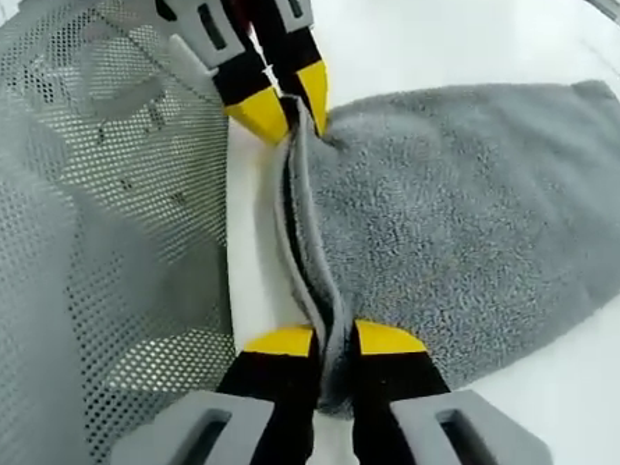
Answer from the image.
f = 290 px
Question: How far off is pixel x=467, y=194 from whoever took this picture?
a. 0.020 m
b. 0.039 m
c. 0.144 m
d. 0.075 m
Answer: c

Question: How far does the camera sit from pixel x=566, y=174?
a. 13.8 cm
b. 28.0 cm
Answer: a

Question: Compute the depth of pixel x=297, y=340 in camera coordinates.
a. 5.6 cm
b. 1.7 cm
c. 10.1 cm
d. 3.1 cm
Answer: c

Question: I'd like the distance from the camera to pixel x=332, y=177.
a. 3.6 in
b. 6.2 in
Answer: b

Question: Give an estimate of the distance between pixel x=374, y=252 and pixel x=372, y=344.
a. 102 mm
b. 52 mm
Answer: b

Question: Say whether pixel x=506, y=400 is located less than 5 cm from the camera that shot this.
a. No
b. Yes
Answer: a

